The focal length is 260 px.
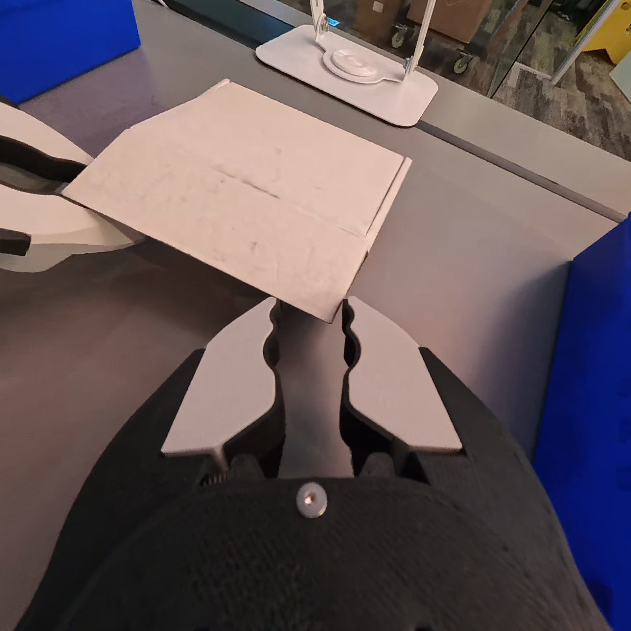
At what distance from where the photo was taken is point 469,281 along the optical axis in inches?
8.93

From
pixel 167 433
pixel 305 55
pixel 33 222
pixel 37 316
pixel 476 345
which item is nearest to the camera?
pixel 167 433

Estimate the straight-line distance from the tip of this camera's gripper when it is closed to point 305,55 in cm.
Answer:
39.9

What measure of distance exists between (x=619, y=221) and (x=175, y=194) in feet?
1.530

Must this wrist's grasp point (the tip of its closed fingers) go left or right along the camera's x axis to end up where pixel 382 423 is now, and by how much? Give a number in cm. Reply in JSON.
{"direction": "right", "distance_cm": 1.9}

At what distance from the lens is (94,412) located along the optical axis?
0.138m

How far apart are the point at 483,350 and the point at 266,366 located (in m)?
0.180

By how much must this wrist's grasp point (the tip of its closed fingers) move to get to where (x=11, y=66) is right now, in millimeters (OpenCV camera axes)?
(-241, -191, 66)

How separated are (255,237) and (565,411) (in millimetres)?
211

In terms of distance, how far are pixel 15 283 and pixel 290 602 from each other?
0.224m

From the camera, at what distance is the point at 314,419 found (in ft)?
0.510

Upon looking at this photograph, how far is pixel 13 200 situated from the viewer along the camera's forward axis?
0.372 ft

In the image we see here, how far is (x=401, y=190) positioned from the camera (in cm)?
26.6

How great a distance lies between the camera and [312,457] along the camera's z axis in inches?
5.76

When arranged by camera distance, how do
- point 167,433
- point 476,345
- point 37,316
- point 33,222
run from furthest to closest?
point 476,345 > point 37,316 > point 33,222 > point 167,433

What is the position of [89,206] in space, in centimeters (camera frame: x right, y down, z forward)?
(-11.3, -5.4, 13.2)

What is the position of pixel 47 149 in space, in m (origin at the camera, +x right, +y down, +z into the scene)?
(-0.134, -0.083, 0.133)

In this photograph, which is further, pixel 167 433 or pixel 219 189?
pixel 219 189

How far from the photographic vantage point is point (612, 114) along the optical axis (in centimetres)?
247.2

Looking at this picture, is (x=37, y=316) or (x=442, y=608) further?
(x=37, y=316)

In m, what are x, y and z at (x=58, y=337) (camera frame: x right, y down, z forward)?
(-0.147, 0.013, 0.151)

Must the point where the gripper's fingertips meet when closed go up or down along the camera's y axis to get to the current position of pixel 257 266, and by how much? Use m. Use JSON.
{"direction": "up", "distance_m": 0.018}

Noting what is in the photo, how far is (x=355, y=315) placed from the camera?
0.370 ft

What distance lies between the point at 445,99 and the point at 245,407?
0.496 metres

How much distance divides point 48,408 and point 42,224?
0.299 ft

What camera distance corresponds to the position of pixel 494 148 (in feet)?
1.111

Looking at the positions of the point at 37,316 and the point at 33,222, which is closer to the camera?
the point at 33,222
